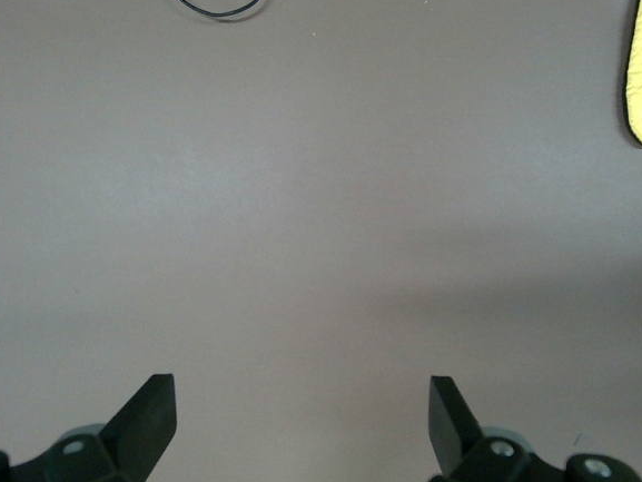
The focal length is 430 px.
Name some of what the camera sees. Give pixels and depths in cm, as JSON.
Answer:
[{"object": "table", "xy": [303, 413], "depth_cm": 62.2}]

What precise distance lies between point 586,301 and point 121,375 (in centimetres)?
67.2

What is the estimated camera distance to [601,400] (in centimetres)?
60.7

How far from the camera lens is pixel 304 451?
2.057ft

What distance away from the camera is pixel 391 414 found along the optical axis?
0.62 metres

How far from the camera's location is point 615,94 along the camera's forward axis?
1.876ft

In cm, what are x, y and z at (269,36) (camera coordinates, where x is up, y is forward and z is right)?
(27.6, 58.0, -6.9)

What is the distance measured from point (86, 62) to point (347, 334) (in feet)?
1.71

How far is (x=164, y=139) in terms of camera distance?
1.953 feet

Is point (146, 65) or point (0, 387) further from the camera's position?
point (0, 387)

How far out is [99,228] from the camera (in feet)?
2.00

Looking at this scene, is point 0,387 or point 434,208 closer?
point 434,208

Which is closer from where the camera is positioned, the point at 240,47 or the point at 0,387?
the point at 240,47

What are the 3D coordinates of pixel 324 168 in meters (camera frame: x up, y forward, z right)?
(0.099, 0.592, 0.005)

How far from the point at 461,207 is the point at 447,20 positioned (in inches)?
9.92

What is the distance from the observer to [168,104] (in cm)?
59.1

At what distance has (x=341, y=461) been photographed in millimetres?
626

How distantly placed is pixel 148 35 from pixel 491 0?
464 millimetres
